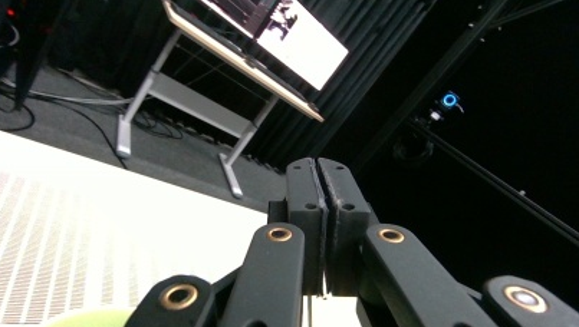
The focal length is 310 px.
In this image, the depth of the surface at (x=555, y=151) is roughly 1.3 m.
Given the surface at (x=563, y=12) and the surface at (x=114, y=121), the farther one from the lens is the surface at (x=114, y=121).
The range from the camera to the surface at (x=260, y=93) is 2.3 m.
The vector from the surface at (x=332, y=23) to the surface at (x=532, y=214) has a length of 1.8 m.
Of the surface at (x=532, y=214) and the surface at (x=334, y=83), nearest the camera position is the surface at (x=532, y=214).
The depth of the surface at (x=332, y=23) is 2.3 m.
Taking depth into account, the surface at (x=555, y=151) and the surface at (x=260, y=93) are 1.8 m apart.
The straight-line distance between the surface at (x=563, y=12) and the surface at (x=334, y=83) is 1.5 m.
